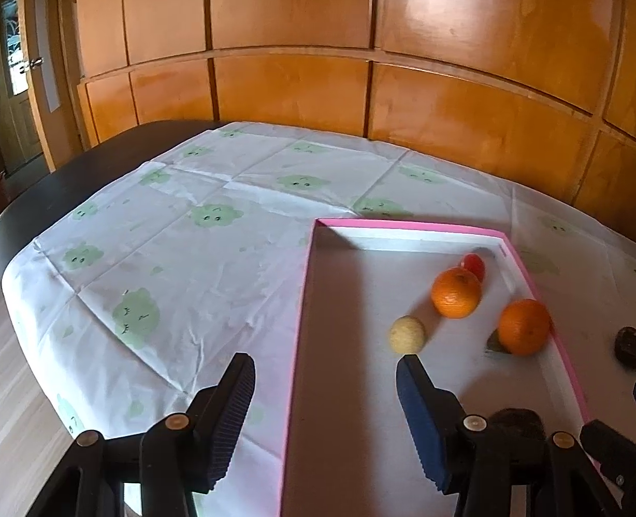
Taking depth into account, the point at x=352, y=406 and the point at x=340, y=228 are 15.7 centimetres apart.
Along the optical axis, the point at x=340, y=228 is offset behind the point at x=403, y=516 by 15.9 centimetres.
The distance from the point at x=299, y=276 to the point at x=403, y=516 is 19.9 centimetres.
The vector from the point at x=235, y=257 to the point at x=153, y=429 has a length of 23.0 centimetres.
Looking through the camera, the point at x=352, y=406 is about 17.7 centimetres away.
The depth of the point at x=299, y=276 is 26.9 centimetres.
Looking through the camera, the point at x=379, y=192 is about 37.6 centimetres away.
